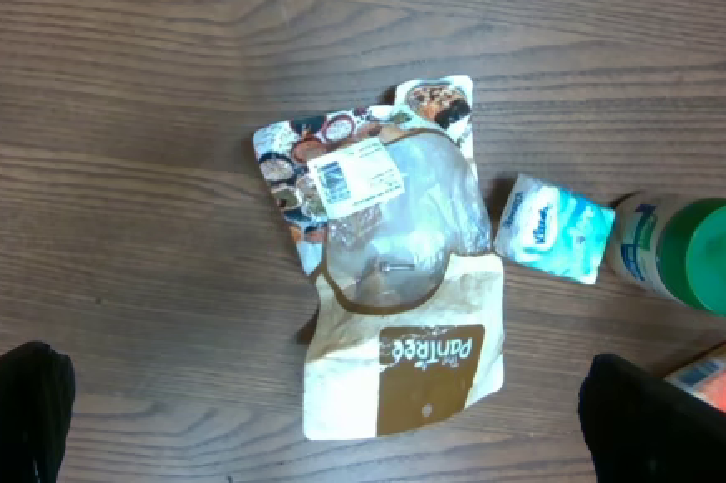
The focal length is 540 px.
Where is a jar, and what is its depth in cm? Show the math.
Location: (703, 249)
Edge pixels: (691, 306), (717, 198)
Apparent span = sqrt((717 - 691)^2 + (306 - 198)^2) = 111 px
True span ≈ 6.2 cm
Depth = focal length * true span / apparent span = 540 * 6.2 / 111 = 30.2 cm
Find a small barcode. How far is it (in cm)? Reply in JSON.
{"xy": [338, 193], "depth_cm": 31.5}
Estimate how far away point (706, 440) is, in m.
0.066
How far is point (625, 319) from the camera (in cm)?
38.1
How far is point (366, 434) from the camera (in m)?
0.322
